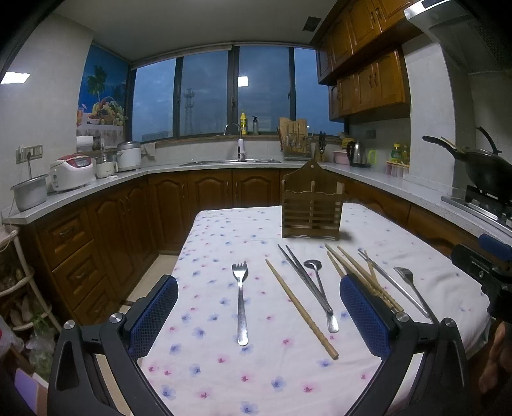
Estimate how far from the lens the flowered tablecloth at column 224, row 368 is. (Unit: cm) Around 15.3 centimeters.
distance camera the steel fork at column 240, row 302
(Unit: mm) 252 millimeters or so.
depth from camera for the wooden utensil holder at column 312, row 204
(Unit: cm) About 39.6 centimeters.
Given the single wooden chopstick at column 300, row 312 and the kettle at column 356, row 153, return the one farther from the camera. The farther one is the kettle.
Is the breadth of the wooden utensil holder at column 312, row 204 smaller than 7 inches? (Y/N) Y.
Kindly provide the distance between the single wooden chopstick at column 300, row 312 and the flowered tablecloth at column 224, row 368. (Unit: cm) approx 11.7 centimeters
